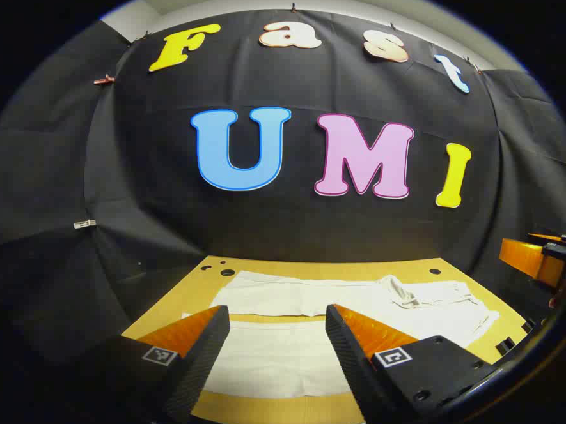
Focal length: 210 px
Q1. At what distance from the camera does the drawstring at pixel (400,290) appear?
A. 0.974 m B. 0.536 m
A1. B. 0.536 m

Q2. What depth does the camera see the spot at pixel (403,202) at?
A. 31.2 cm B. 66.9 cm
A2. B. 66.9 cm

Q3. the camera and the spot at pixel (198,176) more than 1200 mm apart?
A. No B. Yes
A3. A. No

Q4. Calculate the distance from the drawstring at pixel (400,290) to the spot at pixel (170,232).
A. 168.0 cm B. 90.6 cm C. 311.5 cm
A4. B. 90.6 cm

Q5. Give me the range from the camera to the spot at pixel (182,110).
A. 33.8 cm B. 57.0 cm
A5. B. 57.0 cm

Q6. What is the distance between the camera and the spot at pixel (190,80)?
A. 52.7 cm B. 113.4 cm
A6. A. 52.7 cm

